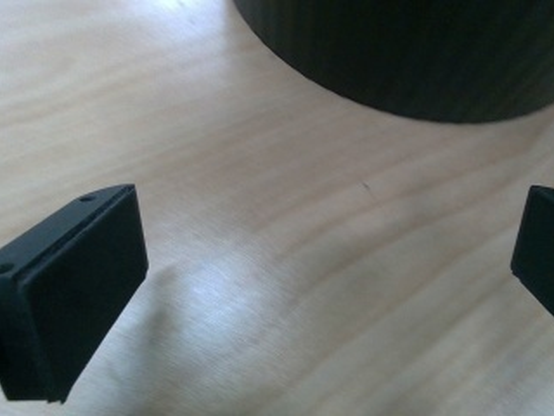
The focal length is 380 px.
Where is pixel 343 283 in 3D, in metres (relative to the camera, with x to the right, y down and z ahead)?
(0.022, 0.024, 0.119)

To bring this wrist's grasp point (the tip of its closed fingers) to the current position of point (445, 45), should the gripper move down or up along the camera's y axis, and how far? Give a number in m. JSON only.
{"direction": "up", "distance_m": 0.047}

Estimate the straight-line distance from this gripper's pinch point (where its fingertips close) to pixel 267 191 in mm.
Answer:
30

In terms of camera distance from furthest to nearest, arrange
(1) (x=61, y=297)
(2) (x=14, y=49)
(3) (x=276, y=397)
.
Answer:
1. (2) (x=14, y=49)
2. (3) (x=276, y=397)
3. (1) (x=61, y=297)

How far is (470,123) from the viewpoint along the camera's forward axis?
0.495 feet

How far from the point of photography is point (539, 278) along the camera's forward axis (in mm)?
79

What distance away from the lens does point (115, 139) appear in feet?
0.451

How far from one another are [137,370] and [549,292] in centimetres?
10.5

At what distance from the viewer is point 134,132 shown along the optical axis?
13.9 cm

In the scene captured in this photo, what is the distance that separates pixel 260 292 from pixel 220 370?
0.080 feet

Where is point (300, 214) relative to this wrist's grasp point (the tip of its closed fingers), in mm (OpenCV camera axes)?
(-5, 7, 22)

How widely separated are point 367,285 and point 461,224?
0.142 ft

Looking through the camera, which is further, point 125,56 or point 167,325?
point 125,56

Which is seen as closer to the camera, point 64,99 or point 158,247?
point 158,247

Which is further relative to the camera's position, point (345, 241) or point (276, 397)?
point (345, 241)

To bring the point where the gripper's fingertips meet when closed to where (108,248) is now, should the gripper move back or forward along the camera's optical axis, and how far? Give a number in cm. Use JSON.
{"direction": "back", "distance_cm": 3.0}

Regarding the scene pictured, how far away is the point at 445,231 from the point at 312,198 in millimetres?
49

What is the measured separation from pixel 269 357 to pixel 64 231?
66 millimetres

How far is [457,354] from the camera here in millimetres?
111

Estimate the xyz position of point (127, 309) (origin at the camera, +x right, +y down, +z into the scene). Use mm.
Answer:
(-43, 30, 113)

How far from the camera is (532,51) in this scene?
0.113 m

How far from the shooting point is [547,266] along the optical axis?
7.6cm

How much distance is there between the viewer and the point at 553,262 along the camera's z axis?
0.246 feet

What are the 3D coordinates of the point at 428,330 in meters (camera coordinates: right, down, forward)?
(0.048, 0.038, 0.114)

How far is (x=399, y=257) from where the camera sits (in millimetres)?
124

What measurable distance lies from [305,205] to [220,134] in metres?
0.042

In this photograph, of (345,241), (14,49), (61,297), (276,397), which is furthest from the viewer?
(14,49)
